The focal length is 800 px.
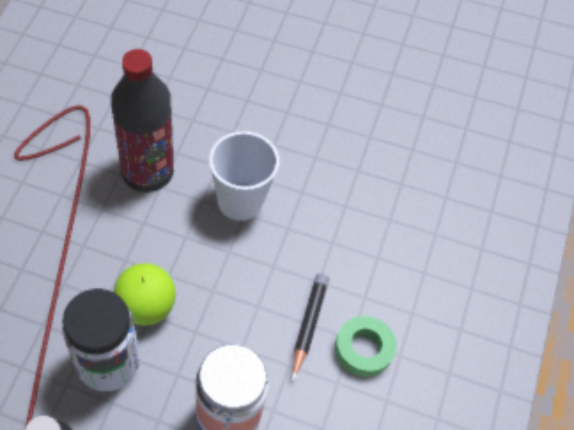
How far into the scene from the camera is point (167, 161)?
90.8 centimetres

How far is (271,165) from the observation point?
2.925 feet

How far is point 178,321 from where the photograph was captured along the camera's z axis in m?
0.86

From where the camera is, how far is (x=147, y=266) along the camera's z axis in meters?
0.83

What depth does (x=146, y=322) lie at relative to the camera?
32.33 inches

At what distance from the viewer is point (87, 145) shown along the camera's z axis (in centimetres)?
95.6

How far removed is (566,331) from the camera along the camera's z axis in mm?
1775

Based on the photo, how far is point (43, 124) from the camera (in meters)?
0.96

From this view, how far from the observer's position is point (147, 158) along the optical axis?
87.8cm
